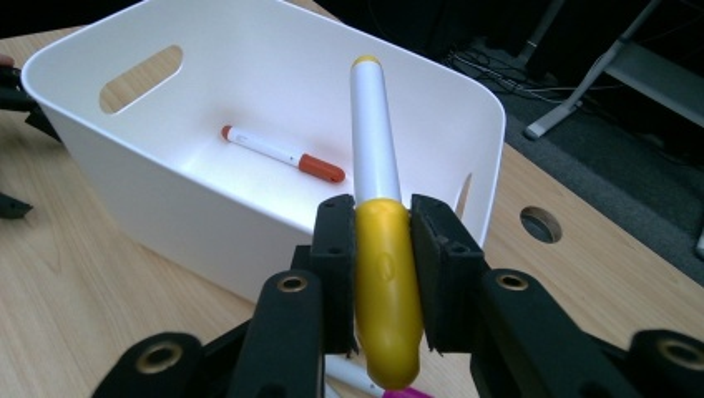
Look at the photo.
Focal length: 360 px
Straight-line distance, the red-capped marker at (283,155) to the white bin at (165,199)?
a) 10 inches b) 7 inches c) 15 inches d) 23 inches
-> b
Compared with point (50,141), is the white bin at (165,199) closer to the camera?
a) No b) Yes
-> b
What is the depth value of the red-capped marker at (283,155)?
a) 28 inches b) 14 inches c) 7 inches d) 53 inches
-> b
